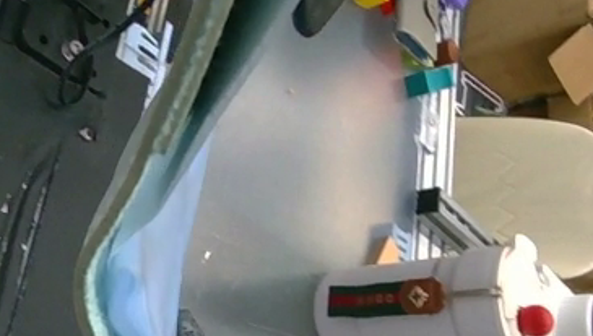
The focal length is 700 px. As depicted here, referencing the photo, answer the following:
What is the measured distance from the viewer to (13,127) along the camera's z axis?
0.40 meters

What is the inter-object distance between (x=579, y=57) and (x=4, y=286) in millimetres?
3146

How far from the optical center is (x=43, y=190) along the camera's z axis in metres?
0.41

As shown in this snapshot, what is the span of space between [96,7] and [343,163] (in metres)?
0.31

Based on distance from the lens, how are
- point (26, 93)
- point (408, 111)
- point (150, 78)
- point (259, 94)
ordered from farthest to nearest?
1. point (408, 111)
2. point (259, 94)
3. point (150, 78)
4. point (26, 93)

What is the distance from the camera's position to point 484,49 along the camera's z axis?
325.9 cm

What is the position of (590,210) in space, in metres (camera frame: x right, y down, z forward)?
(0.568, 0.089, 1.514)

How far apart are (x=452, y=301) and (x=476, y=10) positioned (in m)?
2.89

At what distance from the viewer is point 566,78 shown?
326.6 centimetres

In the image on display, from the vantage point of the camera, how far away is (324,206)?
2.149 ft

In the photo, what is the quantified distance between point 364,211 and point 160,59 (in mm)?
285

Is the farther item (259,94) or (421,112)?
(421,112)

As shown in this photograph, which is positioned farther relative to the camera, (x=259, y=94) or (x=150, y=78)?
(x=259, y=94)

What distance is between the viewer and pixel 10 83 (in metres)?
0.40

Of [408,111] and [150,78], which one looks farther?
[408,111]

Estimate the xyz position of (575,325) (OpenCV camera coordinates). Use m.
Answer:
(0.334, 0.195, 0.916)

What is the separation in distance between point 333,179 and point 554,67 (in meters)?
2.77

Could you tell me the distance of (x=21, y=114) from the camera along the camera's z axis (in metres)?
0.40

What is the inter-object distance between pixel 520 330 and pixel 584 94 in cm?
299.5

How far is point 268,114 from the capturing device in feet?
2.01

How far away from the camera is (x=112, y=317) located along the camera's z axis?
0.09 metres

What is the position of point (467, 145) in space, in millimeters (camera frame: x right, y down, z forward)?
(365, -46, 1660)

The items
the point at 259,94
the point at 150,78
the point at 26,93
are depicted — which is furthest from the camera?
the point at 259,94
